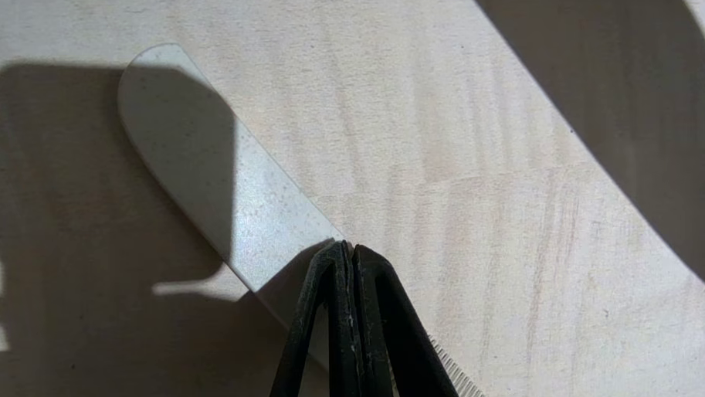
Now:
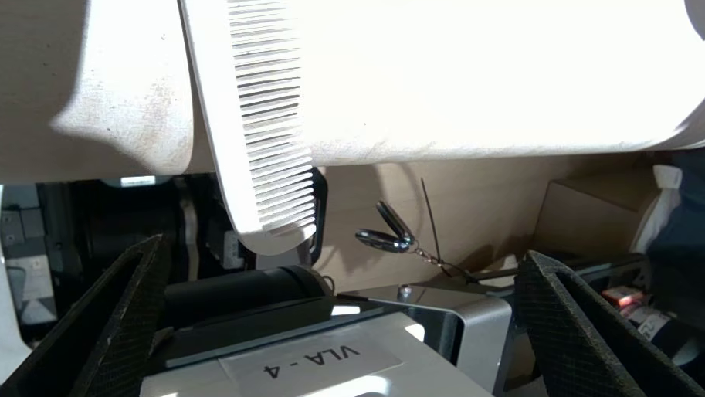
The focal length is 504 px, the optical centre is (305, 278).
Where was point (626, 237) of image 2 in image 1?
out of view
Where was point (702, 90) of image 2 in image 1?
out of view
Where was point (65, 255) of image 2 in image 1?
out of view
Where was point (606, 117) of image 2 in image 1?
out of view
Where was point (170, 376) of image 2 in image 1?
out of view
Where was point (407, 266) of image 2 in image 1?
out of view
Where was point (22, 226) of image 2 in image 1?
out of view
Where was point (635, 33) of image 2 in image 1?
out of view
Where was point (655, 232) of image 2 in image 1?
out of view
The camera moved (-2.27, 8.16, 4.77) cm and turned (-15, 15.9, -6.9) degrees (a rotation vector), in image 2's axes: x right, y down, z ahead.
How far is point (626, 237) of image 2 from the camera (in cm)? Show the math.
Same point in image 1: out of view, so can't triangulate
Estimated depth: about 123.1 cm
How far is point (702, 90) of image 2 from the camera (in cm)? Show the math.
Same point in image 1: out of view, so can't triangulate
Estimated depth: about 21.6 cm
